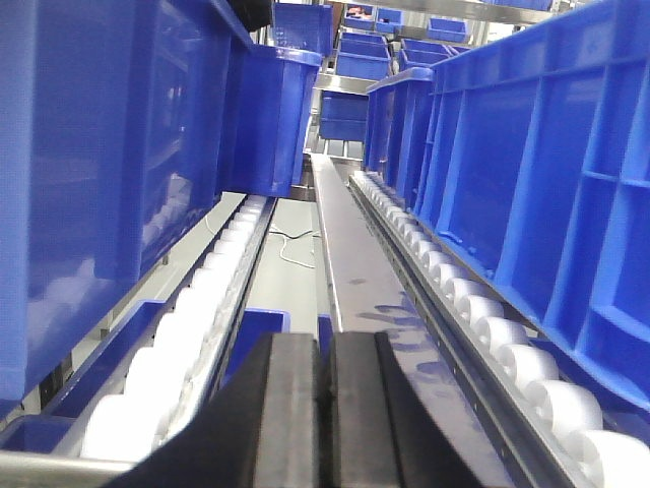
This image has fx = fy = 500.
> Need depth of the spot at pixel 513,370 from the camera. [centimetres] Tell me briefly.
Around 26.2 cm.
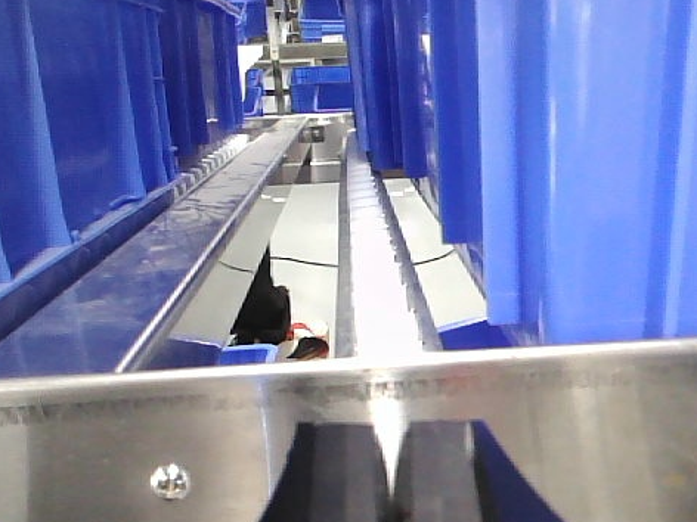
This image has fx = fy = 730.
> Need depth of the spot at pixel 665,351 from the camera. [centimetres] Tell me briefly.
Around 18.8 cm.
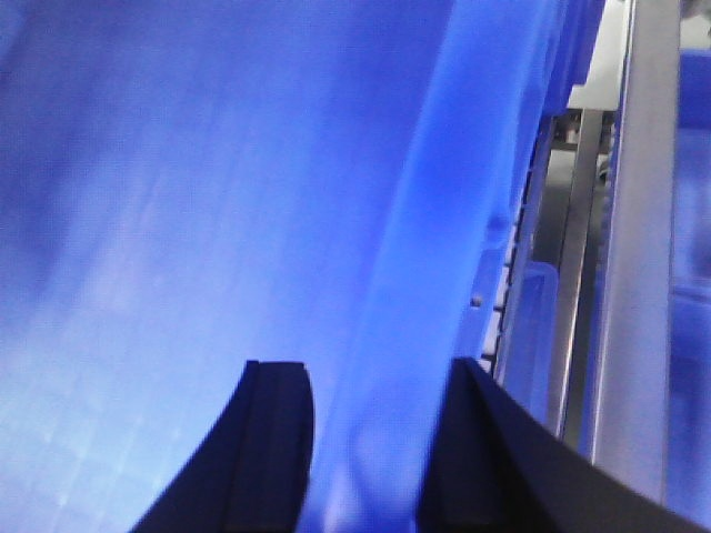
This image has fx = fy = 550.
> Need depth of the spot at pixel 400,118 from the camera. [centimetres] Tell me briefly.
Around 27.5 cm.
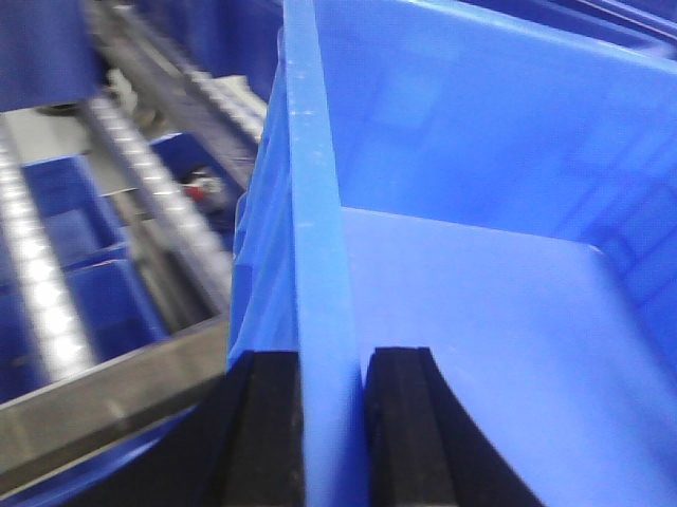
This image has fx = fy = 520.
> Need depth of the spot at pixel 348,148 from the camera. [centimetres] Tell me briefly.
Around 34.8 cm.
